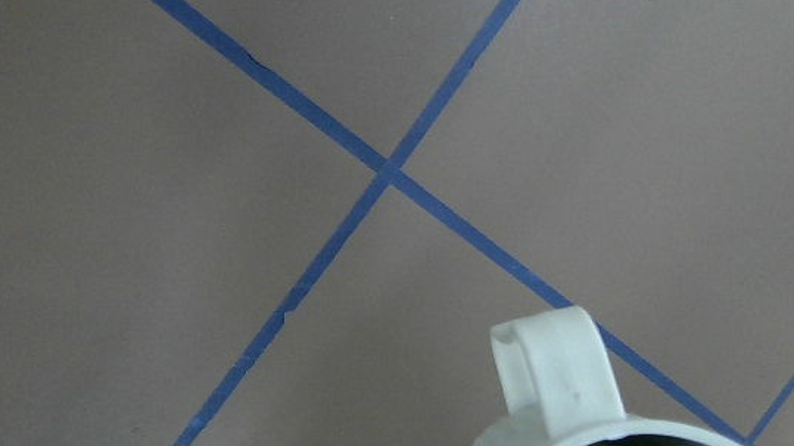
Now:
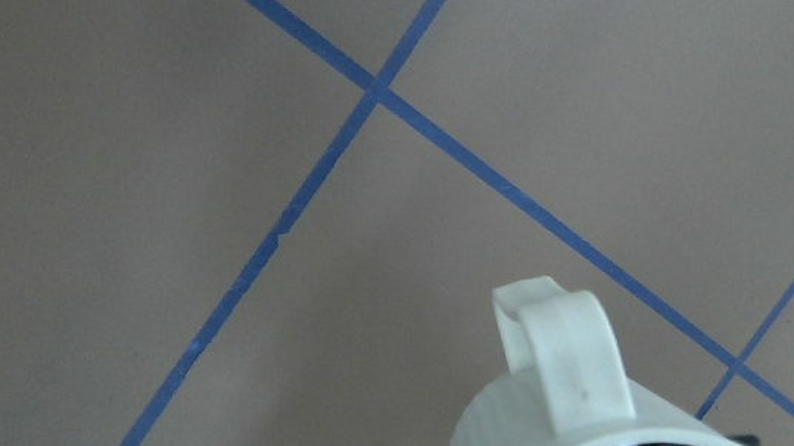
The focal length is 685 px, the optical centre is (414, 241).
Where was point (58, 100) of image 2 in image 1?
[72, 180]
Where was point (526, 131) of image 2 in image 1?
[536, 212]
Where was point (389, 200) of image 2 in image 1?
[397, 279]
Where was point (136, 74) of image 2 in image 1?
[150, 155]
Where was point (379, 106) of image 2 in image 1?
[390, 188]
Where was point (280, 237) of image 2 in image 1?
[287, 315]
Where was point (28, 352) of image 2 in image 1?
[29, 427]
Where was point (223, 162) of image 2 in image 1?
[232, 241]
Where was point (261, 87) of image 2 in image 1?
[273, 168]
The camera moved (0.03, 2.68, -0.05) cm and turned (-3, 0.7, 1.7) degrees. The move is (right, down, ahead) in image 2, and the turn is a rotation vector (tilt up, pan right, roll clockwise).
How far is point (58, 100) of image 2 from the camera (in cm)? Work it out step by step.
Match in image 1: (72, 180)
Lens distortion: small
With the camera's turn undone = (72, 180) rotated by (3, -0.7, -1.7) degrees = (57, 154)
Parallax in y = 154 - 100 = 54 px
Pixels from centre = 154 - 241 = -87 px
Depth = (focal length * move down - pixels from centre * move ahead) / parallax = (685 * 2.68 - (-87) * (-0.05)) / 54 = (1835.8 - 4.35) / 54 = 1831.45 / 54 = 33.9 cm
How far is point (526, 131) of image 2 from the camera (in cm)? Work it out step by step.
Match in image 1: (536, 212)
Lens distortion: small
With the camera's turn undone = (536, 212) rotated by (3, -0.7, -1.7) degrees = (526, 173)
Parallax in y = 173 - 131 = 42 px
Pixels from centre = 173 - 241 = -68 px
Depth = (focal length * move down - pixels from centre * move ahead) / parallax = (685 * 2.68 - (-68) * (-0.05)) / 42 = (1835.8 - 3.4) / 42 = 1832.4 / 42 = 43.6 cm
